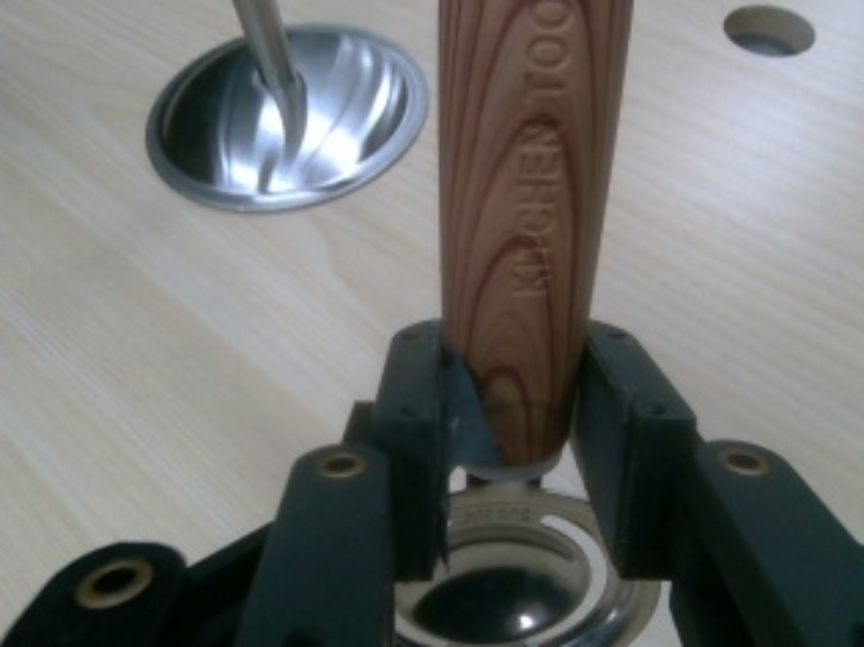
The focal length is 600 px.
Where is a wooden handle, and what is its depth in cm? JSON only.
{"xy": [530, 50], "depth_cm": 7.3}
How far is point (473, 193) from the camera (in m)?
0.082
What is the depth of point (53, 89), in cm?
33.4
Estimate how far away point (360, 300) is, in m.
0.253
